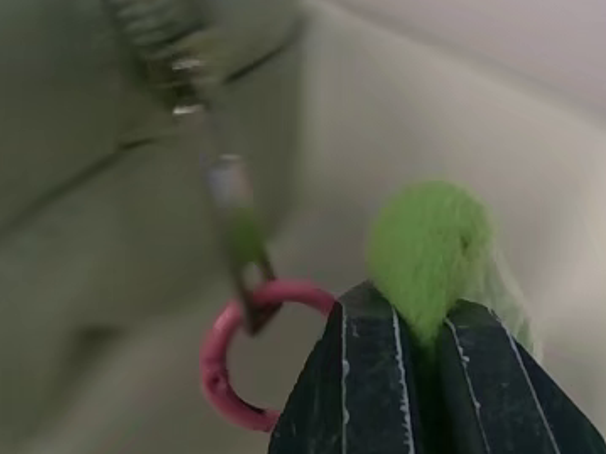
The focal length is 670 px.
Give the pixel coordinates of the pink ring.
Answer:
(233, 356)

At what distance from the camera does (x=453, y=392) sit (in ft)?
0.22

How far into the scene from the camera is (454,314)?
0.260 feet

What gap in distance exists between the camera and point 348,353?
7.1 centimetres

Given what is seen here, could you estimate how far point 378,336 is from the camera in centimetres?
7.4

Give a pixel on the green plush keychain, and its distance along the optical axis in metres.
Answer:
[427, 252], 0.081 metres

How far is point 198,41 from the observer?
3.84 inches

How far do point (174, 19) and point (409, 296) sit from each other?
0.05 meters

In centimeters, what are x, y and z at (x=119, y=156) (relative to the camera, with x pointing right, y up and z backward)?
(-2.7, 1.0, -10.2)

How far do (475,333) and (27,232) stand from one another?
0.07 m

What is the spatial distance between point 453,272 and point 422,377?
0.044 feet

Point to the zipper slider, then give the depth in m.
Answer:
(183, 58), 0.097 m

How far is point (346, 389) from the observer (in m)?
0.07

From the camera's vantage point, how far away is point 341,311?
0.261 ft

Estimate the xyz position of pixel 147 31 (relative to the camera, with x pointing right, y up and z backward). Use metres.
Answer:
(-0.021, 0.027, -0.093)

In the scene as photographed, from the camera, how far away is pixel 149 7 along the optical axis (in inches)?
3.62

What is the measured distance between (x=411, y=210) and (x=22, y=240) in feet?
0.18
